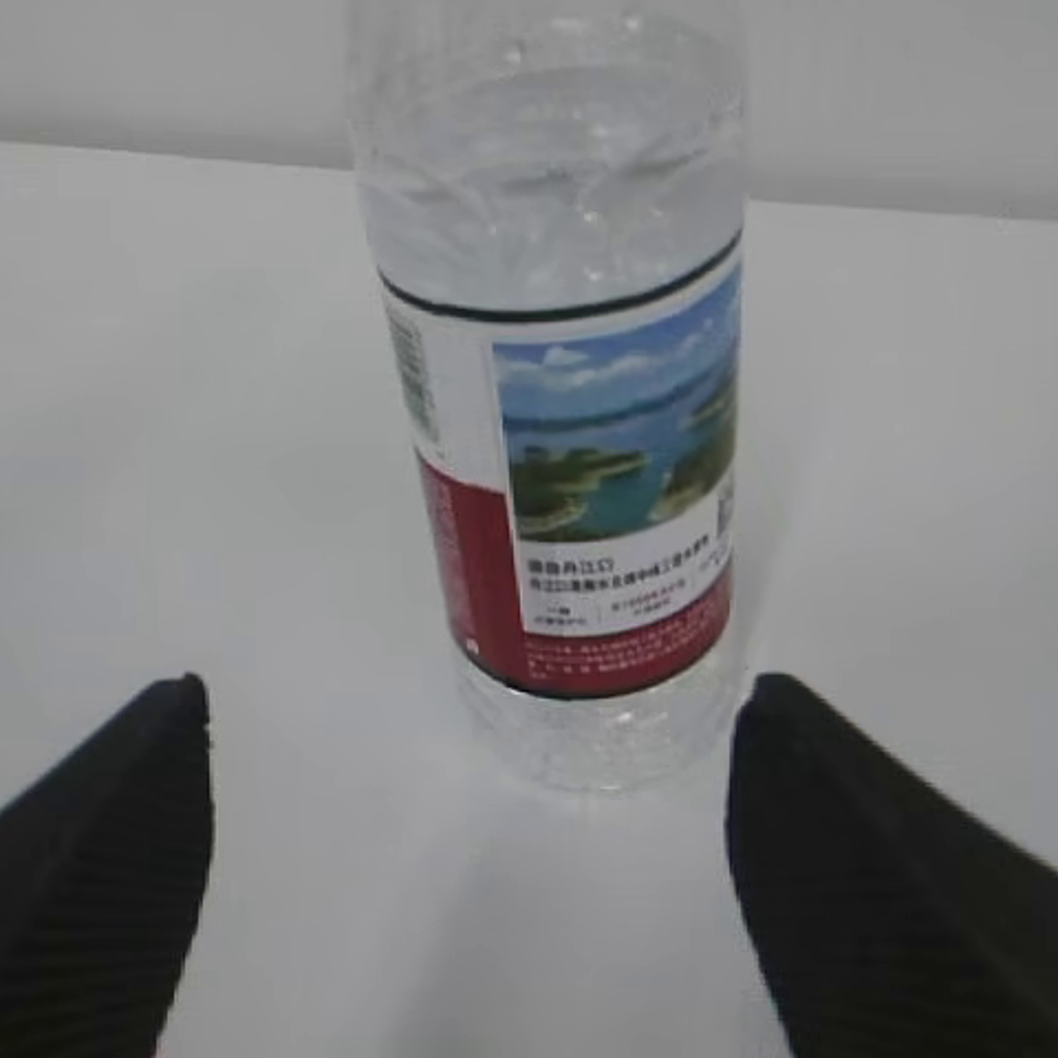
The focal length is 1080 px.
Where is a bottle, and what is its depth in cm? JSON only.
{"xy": [552, 144], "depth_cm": 15.7}
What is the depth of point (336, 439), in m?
0.364
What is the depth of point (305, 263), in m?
0.471
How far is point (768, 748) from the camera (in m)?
0.105
